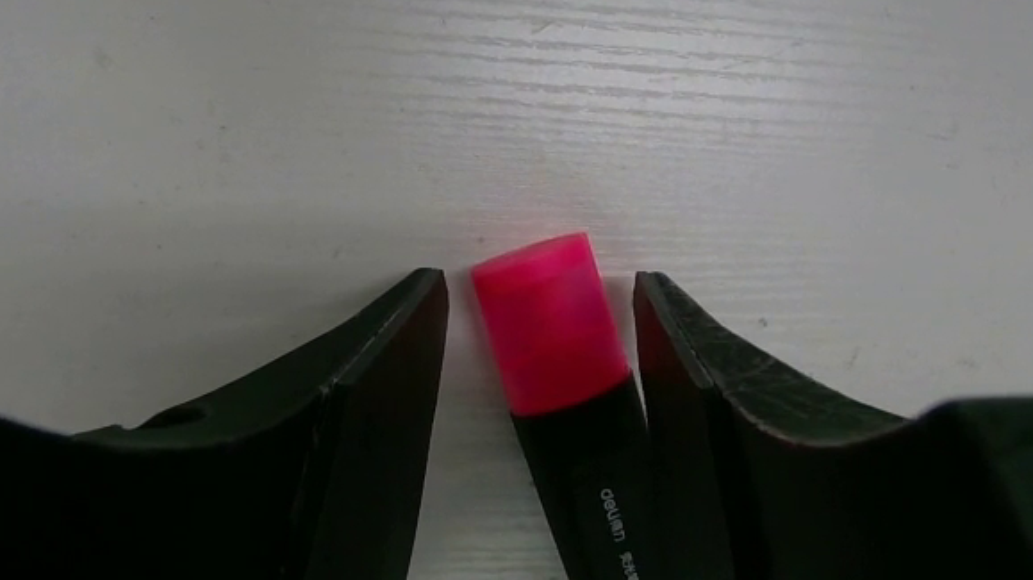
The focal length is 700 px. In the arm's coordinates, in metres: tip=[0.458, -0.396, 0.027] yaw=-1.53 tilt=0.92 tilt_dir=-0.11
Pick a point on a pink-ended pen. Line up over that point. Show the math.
Pink-ended pen: at (553, 339)
Where the gripper would land: (537, 284)
Offset right in the image ≈ 0.003 m
Offset up in the image ≈ -0.011 m
Image right, in the arm's axes = (cos(yaw), sin(yaw)) = (cos(-1.53), sin(-1.53)) = (0.041, -0.999)
Image up, in the arm's axes = (-sin(yaw), cos(yaw)) = (0.999, 0.041)
Move = offset right · image right + offset up · image up = 0.003 · (0.041, -0.999) + (-0.011) · (0.999, 0.041) = (-0.011, -0.003) m
Goal = tip + move = (0.458, -0.396) + (-0.011, -0.003) = (0.447, -0.399) m
Length of the move = √((-0.011)² + (-0.003)²) = 0.011 m
Already lined up (within 0.02 m)? 0.011 < 0.02, so yes
